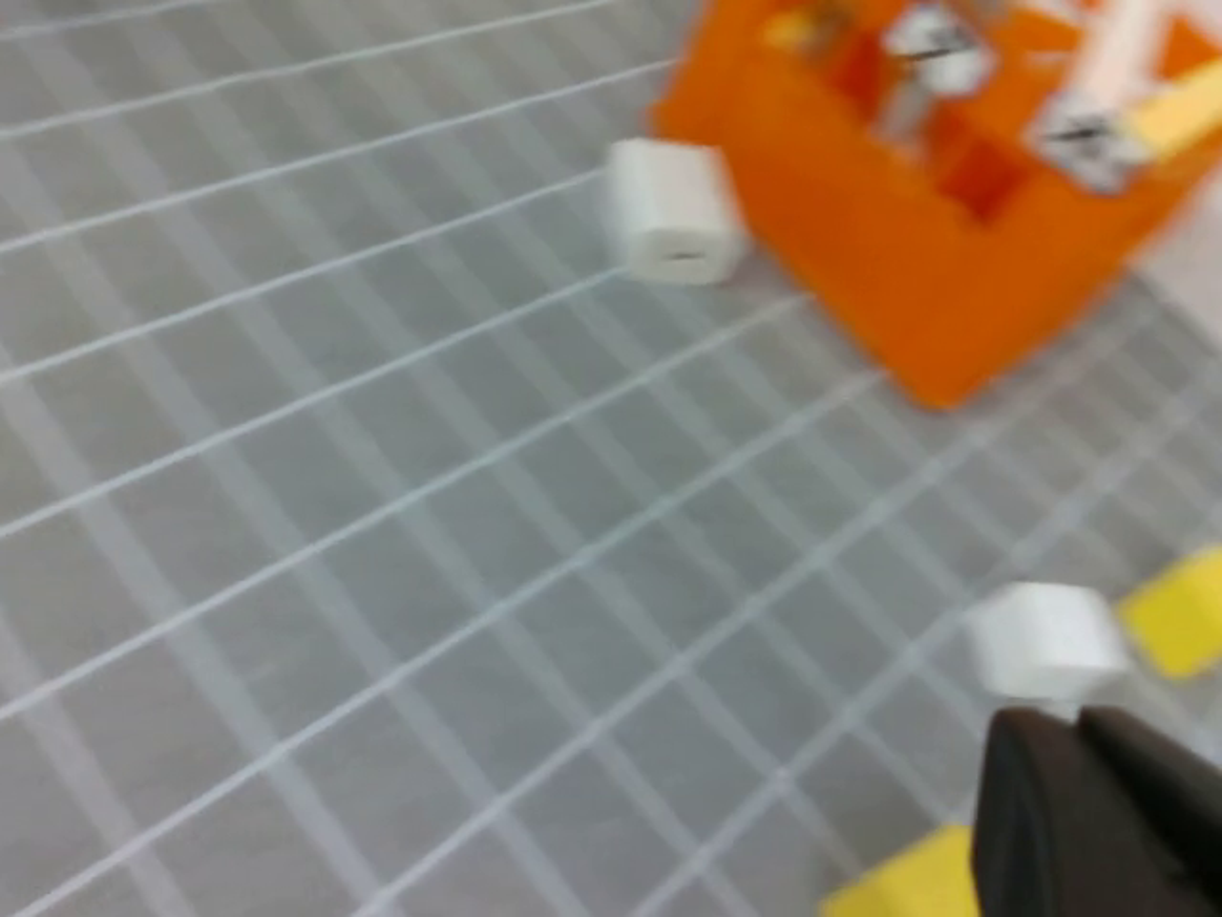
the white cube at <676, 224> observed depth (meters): 0.465
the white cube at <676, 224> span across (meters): 0.053
